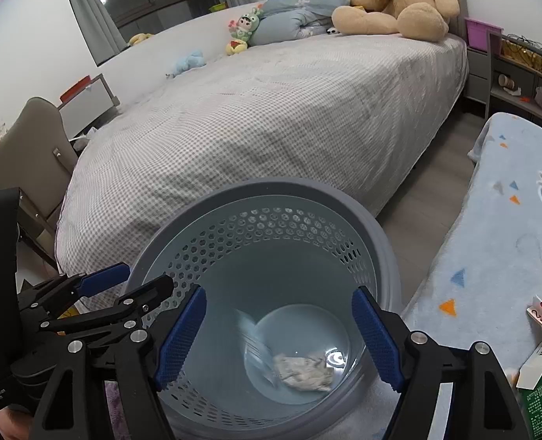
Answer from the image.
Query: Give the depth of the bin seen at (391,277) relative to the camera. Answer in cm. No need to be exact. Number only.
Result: 14
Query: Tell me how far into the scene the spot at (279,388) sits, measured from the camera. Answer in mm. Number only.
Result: 284
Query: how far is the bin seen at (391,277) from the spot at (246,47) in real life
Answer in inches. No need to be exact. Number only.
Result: 67
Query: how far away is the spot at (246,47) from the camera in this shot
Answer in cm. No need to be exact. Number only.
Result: 131
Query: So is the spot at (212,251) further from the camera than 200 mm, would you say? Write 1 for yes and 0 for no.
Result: 1
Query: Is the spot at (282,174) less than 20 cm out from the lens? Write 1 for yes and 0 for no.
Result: 0
